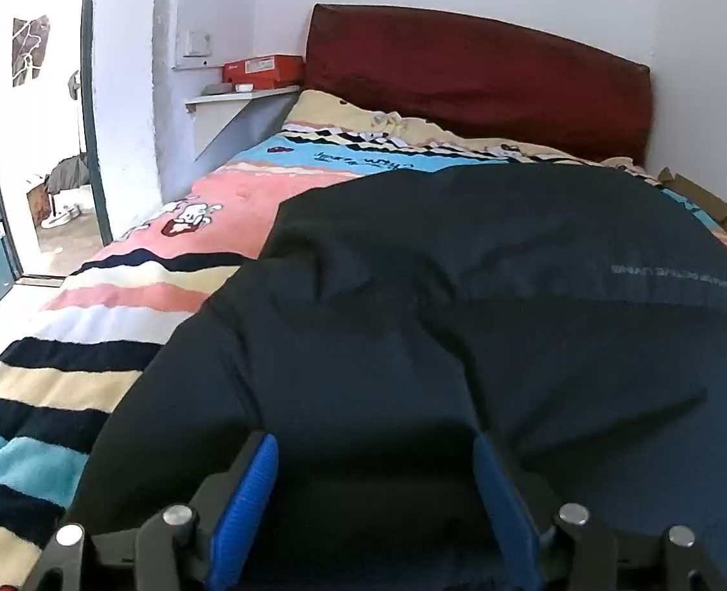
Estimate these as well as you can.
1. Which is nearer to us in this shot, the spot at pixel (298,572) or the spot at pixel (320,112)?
The spot at pixel (298,572).
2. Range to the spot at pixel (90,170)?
3.5 ft.
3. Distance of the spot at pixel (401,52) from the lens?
4.3 ft.
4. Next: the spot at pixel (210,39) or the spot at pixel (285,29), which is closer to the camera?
The spot at pixel (210,39).
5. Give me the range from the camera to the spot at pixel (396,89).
4.5 ft.
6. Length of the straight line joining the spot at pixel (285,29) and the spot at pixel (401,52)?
1.7 ft.
